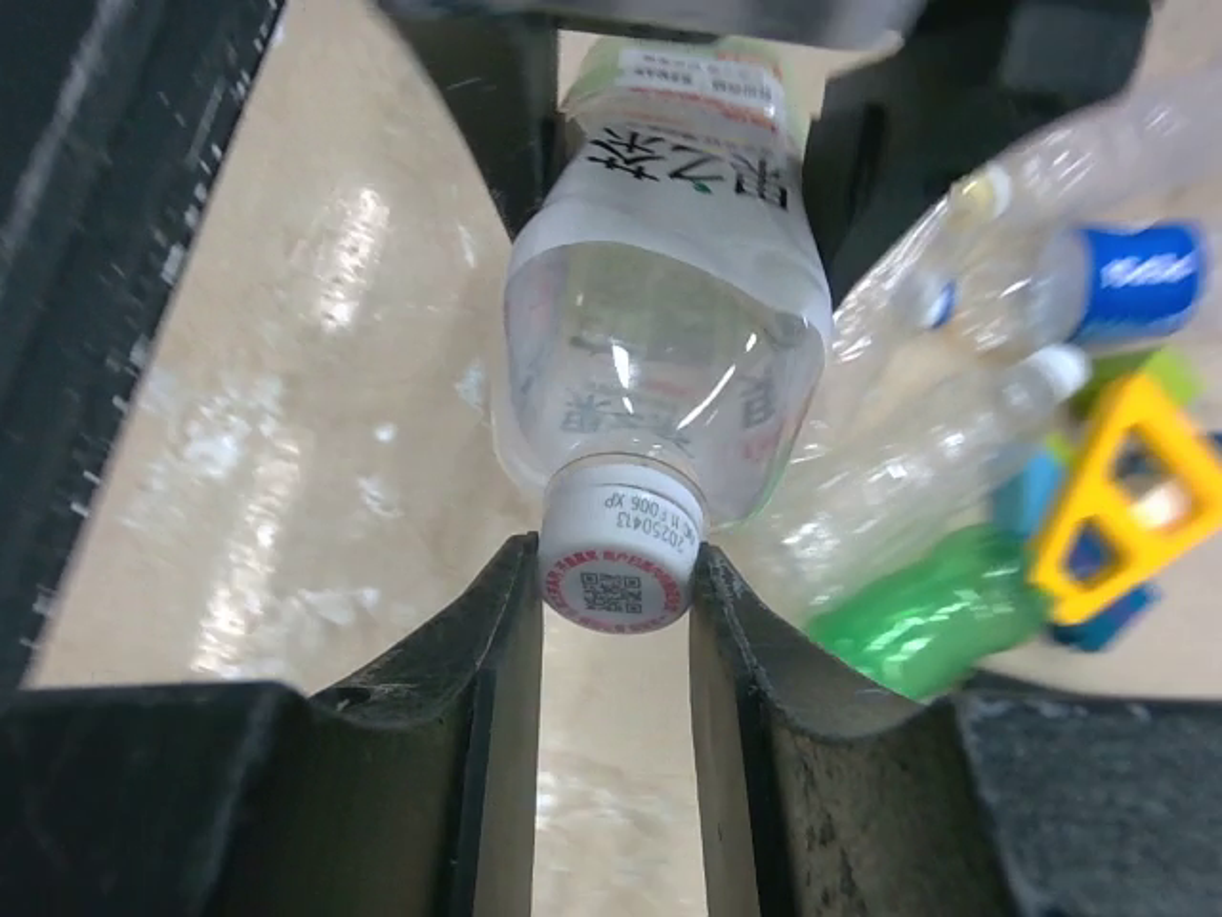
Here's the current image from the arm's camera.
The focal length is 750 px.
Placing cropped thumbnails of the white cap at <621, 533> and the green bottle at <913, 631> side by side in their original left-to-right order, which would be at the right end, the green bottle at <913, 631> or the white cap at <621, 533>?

the green bottle

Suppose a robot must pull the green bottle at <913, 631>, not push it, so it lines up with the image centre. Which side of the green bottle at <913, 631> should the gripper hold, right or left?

left

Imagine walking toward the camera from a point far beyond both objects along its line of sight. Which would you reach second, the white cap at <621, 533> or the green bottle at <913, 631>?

the white cap

